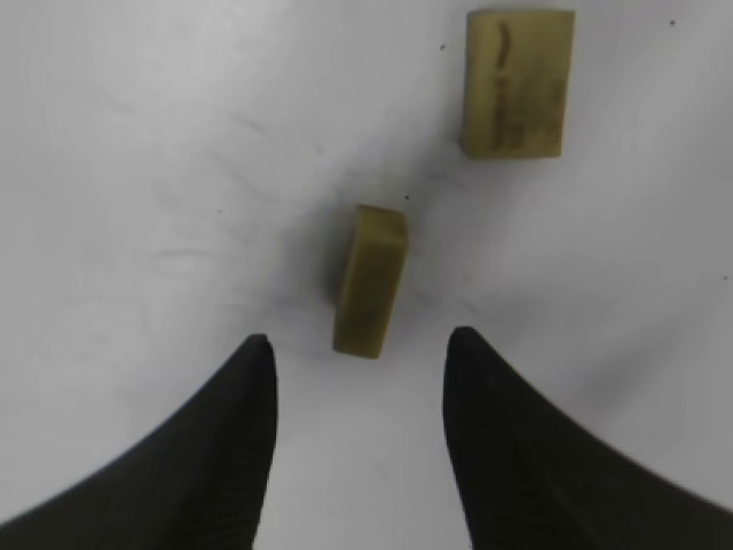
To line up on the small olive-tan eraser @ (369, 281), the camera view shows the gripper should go up.
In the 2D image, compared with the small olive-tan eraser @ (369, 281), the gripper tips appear lower.
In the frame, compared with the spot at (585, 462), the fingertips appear higher.
